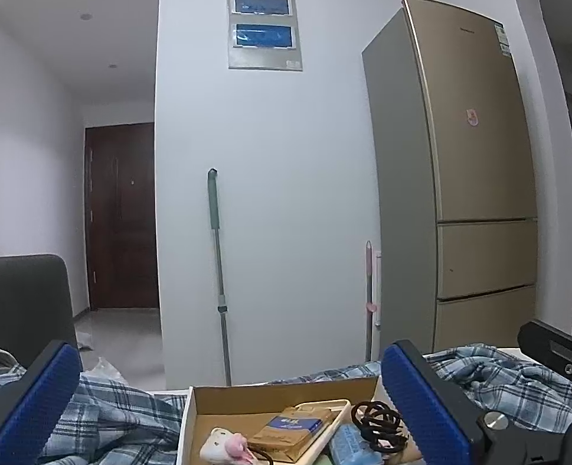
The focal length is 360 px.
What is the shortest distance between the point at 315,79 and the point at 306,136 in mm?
279

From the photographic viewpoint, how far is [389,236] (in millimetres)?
1502

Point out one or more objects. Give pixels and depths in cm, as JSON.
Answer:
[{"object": "dark chair", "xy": [13, 305], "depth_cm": 78.3}, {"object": "fridge", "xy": [462, 192], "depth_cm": 111.6}, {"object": "pink-and-white toy", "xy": [226, 449], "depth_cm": 26.9}]

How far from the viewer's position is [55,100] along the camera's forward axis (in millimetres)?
2842

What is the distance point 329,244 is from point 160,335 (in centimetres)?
218.5

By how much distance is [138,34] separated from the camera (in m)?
2.33

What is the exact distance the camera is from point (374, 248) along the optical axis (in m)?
1.59

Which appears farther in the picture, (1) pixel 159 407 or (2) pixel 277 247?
(2) pixel 277 247

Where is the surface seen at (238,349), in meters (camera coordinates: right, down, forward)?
(-0.191, 0.488, 1.453)

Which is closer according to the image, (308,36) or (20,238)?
(308,36)

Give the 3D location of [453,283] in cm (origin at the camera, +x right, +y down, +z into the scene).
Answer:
(56.6, 16.5, 111.8)

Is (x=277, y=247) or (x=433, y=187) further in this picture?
(x=277, y=247)

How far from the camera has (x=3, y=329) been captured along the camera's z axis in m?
0.76

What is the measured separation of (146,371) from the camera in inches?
87.66

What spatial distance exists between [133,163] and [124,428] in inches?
156.68

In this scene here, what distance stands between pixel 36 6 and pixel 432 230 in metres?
2.55

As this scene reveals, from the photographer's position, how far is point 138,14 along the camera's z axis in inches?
80.25

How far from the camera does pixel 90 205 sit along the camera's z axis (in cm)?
373.8
